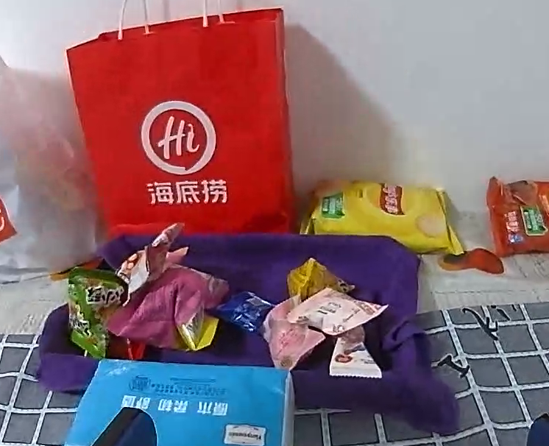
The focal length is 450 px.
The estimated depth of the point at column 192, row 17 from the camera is 49.8 cm.
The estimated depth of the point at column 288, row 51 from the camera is 51.6 cm.
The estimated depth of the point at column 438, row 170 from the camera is 58.1 cm.
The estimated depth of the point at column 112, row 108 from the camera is 45.8 cm.
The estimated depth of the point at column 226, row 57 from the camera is 41.6 cm.
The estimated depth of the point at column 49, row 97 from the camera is 54.5 cm.
